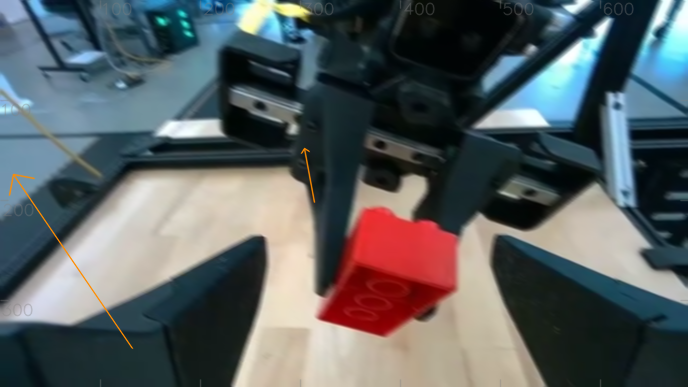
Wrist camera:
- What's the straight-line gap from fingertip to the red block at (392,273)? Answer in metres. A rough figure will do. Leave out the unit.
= 0.01
